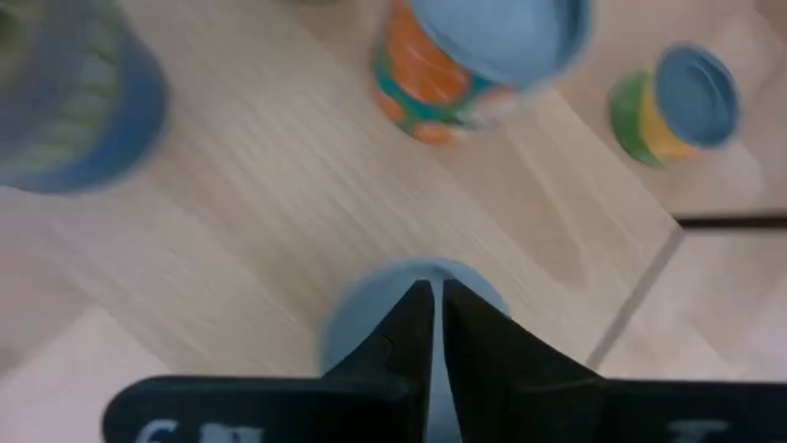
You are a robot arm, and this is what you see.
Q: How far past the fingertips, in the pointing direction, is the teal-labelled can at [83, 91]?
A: 8 millimetres
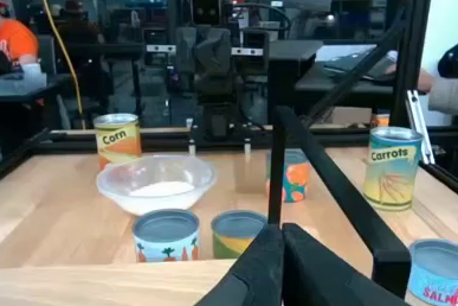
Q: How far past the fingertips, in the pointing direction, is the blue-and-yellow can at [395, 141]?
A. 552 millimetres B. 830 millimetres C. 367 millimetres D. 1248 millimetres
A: C
